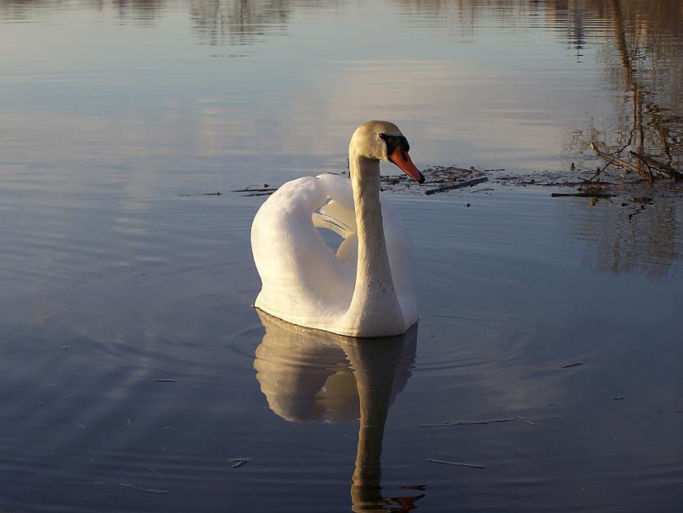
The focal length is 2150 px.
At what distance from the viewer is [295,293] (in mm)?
14940

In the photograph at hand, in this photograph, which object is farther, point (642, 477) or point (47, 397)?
point (47, 397)

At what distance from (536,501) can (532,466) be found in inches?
27.7

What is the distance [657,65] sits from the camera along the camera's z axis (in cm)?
4423

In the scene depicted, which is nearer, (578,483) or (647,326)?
(578,483)

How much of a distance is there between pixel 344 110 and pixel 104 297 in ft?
58.7

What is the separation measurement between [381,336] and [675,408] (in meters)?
3.22

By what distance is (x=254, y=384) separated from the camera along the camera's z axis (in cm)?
1262

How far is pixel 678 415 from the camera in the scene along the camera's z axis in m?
11.4

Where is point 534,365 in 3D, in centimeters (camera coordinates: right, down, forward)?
(117, 66, 1300)

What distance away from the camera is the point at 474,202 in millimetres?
21381

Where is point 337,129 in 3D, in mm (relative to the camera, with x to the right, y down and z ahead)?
(-58, -1767, 29985)

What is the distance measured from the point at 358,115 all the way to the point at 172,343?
60.9ft

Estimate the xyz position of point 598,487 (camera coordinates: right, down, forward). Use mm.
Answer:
(1164, 1043, 9722)

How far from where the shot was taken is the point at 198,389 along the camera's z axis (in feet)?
40.6

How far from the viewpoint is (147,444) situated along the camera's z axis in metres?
10.8

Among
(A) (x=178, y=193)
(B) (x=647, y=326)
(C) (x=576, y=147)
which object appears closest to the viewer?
(B) (x=647, y=326)

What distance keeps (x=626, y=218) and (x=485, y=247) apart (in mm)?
2183

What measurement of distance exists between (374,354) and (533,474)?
399 centimetres

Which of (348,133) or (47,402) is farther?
(348,133)

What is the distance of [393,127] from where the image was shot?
44.7ft

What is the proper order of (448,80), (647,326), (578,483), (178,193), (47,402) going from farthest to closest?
(448,80) → (178,193) → (647,326) → (47,402) → (578,483)

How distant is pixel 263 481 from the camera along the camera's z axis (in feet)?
32.5
